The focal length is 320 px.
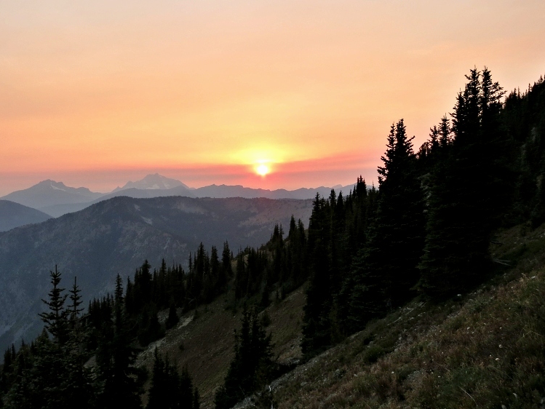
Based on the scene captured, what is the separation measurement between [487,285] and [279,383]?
1556cm

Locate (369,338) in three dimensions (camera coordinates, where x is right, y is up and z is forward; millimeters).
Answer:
(6334, -8802, 20988)

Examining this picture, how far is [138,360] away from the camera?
73984mm

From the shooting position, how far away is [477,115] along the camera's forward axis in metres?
22.7

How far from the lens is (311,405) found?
13.6 meters

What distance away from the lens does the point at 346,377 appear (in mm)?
15512

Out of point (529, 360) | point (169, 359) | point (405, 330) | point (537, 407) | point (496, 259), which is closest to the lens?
point (537, 407)

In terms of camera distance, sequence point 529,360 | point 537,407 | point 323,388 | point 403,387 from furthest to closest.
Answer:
1. point 323,388
2. point 403,387
3. point 529,360
4. point 537,407

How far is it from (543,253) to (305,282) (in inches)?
1954

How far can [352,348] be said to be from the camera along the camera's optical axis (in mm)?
20477

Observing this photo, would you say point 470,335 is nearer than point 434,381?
No

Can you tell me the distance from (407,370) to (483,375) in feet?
12.0

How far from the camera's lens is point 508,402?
7.33m

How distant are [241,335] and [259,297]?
143 ft

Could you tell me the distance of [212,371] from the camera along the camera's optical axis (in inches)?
2027

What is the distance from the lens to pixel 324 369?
64.9 feet

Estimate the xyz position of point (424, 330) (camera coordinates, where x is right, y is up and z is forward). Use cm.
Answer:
(812, -671, 1714)

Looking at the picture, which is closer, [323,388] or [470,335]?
[470,335]

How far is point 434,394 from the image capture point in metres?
9.24

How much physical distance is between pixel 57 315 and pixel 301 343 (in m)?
21.9

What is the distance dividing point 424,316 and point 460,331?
6.83 m

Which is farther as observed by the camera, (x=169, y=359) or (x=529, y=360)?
(x=169, y=359)

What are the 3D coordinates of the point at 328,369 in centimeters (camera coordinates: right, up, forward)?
(336, -990, 1921)
